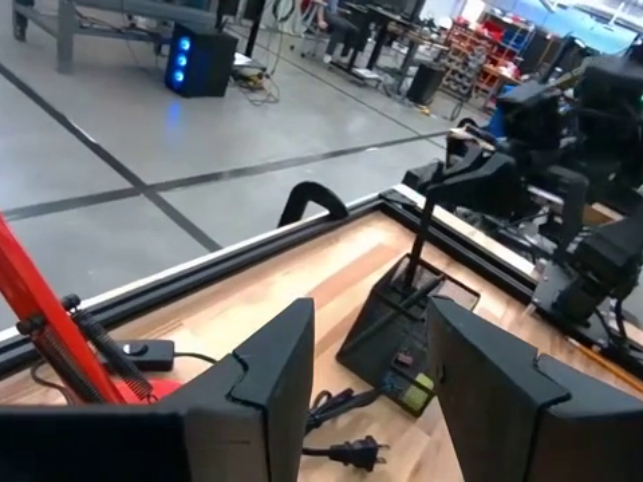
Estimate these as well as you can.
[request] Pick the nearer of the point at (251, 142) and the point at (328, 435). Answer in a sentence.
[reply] In the comparison between the point at (251, 142) and the point at (328, 435), the closer to the camera is the point at (328, 435).
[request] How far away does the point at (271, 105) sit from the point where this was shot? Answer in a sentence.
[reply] The range from the camera to the point at (271, 105) is 4.18 metres.
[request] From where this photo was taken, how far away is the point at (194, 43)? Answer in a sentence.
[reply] The point at (194, 43) has a depth from the camera of 3.39 metres.
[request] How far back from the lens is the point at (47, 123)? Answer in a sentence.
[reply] Relative to the camera, the point at (47, 123) sits at a depth of 2.45 metres.
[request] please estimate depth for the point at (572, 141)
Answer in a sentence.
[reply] In this image, the depth of the point at (572, 141) is roughly 0.40 metres.
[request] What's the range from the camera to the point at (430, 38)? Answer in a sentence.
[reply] The camera is separated from the point at (430, 38) by 5.34 metres.
